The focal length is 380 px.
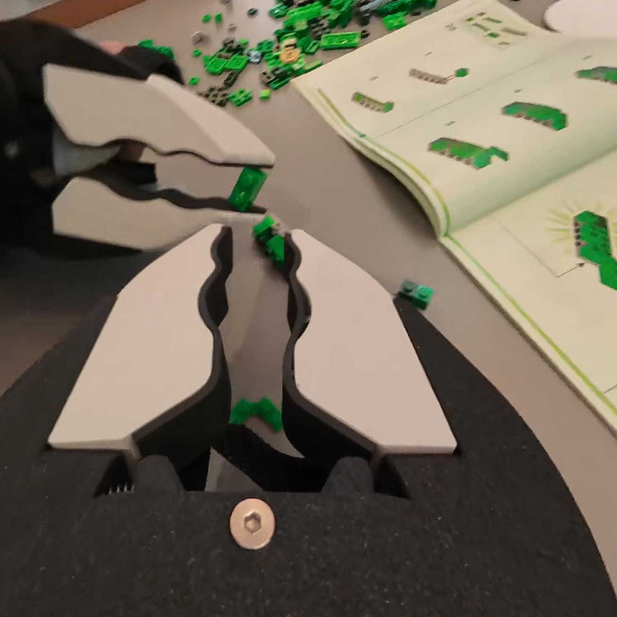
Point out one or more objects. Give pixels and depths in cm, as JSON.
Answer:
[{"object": "green-grey assembly", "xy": [269, 241], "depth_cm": 22.5}]

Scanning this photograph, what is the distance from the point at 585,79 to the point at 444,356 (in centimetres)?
25.5

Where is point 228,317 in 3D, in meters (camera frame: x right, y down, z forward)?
(-0.050, 0.002, 0.225)

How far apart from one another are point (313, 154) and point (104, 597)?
0.270m

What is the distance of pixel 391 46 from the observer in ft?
1.011

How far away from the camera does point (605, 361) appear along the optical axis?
0.665ft

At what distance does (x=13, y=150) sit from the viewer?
0.131 m

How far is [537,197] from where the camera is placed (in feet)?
0.784

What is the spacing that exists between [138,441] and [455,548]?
0.047m

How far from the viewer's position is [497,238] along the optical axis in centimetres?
23.0

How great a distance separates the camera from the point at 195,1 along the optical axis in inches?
14.64

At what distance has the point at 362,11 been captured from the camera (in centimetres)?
32.0

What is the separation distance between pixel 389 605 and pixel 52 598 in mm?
38

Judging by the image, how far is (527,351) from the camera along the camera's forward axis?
209mm

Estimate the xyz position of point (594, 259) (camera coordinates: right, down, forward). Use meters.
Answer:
(0.146, -0.030, 0.222)
